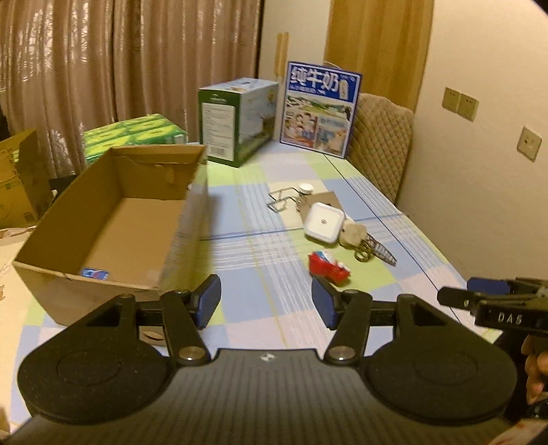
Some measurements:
From the camera, the surface at (483,255) is more distant than the surface at (372,337) by 403 millimeters.
Comparing the surface at (337,238) and the surface at (274,354), the smaller distance from the camera belongs to the surface at (274,354).
The range from the camera to the surface at (158,71) is 1263 millimeters.
